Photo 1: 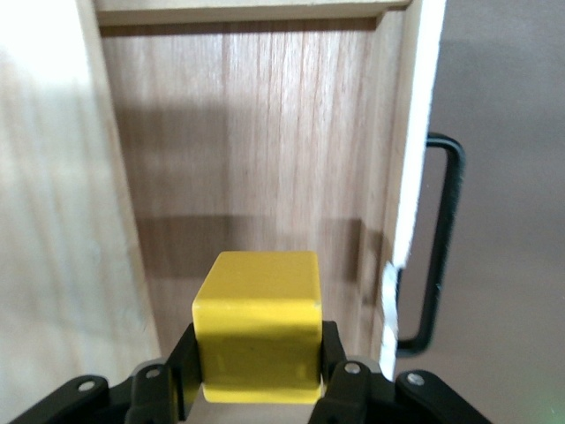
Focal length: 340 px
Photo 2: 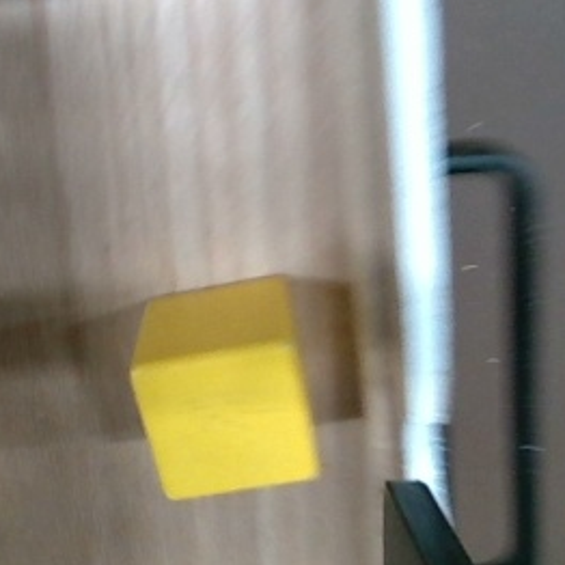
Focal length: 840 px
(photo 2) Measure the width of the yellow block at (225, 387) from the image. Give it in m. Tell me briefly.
I'd estimate 0.051 metres.
